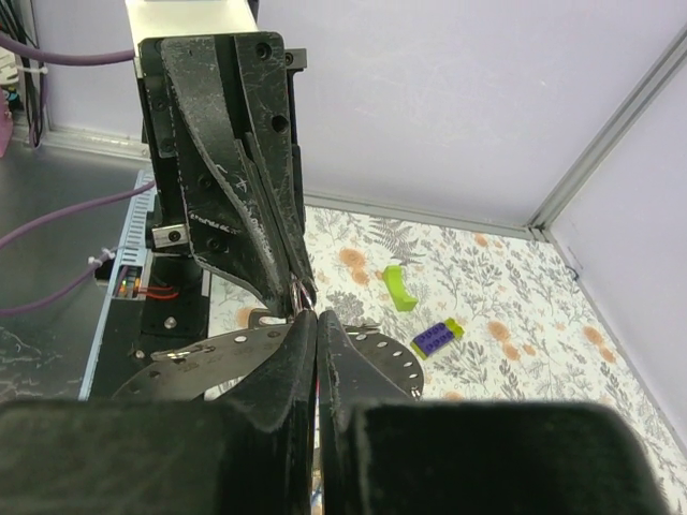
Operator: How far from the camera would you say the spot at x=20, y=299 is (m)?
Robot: 0.533 metres
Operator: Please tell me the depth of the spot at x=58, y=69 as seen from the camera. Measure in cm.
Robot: 70.0 centimetres
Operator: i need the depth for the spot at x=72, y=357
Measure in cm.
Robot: 50.6 centimetres
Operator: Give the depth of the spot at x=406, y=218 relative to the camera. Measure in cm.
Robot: 91.2 centimetres
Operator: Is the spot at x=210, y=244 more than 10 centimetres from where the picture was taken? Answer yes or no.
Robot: yes
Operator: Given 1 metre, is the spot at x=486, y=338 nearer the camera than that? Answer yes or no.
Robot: yes
